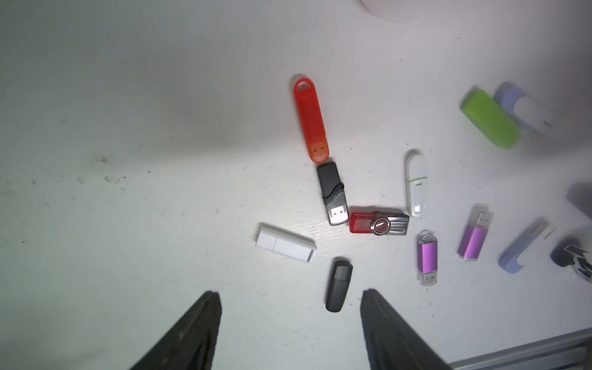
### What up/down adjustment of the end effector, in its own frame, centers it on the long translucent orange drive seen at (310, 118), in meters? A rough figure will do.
Go 0.06 m up.

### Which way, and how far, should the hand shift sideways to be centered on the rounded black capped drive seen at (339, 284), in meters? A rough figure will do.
0.04 m to the right or so.

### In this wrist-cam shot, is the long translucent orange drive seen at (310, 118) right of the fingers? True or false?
true

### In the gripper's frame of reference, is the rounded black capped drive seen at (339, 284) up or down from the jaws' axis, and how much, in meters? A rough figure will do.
The gripper should go 0.09 m down.

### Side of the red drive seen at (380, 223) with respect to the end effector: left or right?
Hmm, right.

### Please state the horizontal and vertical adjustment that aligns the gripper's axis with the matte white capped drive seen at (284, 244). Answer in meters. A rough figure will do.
It's 0.01 m to the left and 0.05 m down.

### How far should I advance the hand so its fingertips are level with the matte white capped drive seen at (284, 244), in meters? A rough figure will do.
0.08 m in the pointing direction.

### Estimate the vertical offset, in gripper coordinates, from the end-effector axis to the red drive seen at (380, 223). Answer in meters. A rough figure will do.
The up/down offset of the red drive seen at (380, 223) from the tool axis, in the end effector's frame, is 0.03 m down.

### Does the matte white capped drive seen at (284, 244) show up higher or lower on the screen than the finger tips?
In the picture, the matte white capped drive seen at (284, 244) appears higher than the finger tips.

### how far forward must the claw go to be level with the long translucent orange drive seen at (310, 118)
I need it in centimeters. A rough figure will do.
About 11 cm.

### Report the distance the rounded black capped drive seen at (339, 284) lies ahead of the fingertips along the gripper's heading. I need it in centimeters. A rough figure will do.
8 cm forward.

